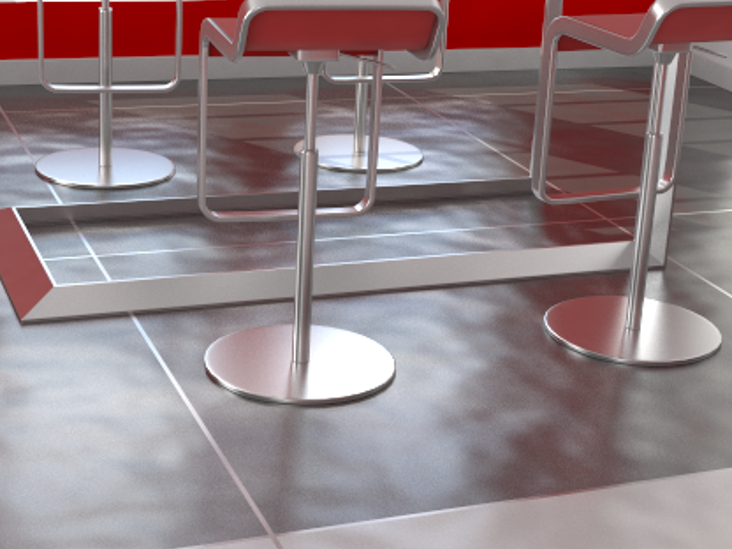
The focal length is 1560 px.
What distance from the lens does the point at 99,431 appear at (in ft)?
10.0

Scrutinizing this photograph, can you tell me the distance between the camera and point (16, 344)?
345 centimetres

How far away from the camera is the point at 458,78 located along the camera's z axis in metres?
6.21

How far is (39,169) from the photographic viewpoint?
466 centimetres

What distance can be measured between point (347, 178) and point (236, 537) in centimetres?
223

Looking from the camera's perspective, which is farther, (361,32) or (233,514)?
(361,32)

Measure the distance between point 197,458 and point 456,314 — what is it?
3.22 ft

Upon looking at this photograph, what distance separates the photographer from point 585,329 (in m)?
3.67

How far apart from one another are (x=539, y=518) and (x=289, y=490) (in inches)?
18.1

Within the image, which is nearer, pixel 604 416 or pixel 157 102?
pixel 604 416

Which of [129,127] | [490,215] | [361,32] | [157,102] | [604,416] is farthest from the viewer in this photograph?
[157,102]

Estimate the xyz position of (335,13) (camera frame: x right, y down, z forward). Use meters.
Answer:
(-0.06, -0.49, 2.95)

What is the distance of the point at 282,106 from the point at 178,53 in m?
1.15

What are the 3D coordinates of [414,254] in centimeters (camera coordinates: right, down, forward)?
(13, -5, 415)

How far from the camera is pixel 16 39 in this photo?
5655 millimetres

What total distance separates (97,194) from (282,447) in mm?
1688

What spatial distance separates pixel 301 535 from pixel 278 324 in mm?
950

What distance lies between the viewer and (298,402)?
3222 millimetres

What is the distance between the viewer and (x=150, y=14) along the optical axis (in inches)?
228

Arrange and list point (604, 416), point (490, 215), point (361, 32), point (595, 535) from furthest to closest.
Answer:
1. point (490, 215)
2. point (604, 416)
3. point (361, 32)
4. point (595, 535)

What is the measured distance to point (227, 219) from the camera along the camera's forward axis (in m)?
3.42

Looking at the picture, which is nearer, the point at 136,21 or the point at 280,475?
the point at 280,475

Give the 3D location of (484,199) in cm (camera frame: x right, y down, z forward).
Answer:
(36, -22, 466)
